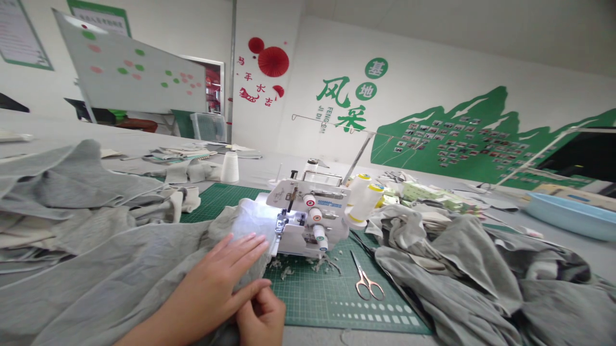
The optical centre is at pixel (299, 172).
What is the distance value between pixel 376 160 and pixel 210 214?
355.6cm

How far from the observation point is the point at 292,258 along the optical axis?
13.99 inches

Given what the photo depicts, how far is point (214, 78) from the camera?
2.793 metres

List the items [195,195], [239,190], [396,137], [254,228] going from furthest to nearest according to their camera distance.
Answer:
1. [396,137]
2. [239,190]
3. [195,195]
4. [254,228]

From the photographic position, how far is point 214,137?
2806mm

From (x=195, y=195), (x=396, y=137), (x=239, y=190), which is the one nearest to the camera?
(x=195, y=195)

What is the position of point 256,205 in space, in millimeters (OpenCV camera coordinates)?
(-109, 109, 376)

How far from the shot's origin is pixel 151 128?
3.544m

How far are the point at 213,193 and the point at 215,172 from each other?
0.226 metres

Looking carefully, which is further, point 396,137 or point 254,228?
point 396,137

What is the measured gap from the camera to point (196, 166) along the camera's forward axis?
2.158ft

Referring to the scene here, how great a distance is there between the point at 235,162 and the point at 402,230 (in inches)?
26.01

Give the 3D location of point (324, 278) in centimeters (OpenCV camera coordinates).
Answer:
(5.4, 30.6, 32.3)

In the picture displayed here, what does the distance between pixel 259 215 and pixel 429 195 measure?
790 millimetres

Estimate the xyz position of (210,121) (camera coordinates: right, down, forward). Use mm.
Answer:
(-1501, -1119, 2497)

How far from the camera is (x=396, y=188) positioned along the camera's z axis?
887 millimetres

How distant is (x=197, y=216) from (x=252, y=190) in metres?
0.234

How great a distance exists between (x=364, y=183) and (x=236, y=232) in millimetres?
310

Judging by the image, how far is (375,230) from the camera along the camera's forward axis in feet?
1.590

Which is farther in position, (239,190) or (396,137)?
(396,137)

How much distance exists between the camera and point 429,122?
9.755 feet

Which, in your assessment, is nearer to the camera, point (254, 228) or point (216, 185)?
point (254, 228)

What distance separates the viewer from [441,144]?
11.306 ft
